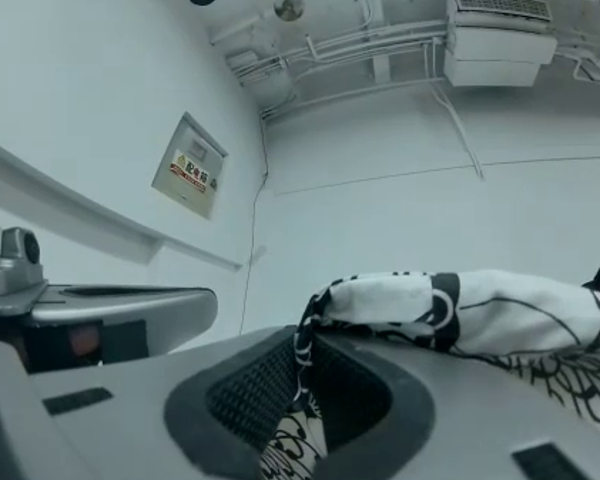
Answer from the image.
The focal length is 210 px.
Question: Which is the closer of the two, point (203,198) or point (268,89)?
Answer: point (203,198)

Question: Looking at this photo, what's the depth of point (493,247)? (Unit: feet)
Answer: 3.3 feet

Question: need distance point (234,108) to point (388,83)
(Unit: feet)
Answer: 4.3 feet

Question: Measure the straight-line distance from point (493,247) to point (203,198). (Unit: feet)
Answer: 5.8 feet

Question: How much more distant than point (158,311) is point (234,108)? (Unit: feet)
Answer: 4.5 feet

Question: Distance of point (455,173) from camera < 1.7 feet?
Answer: no

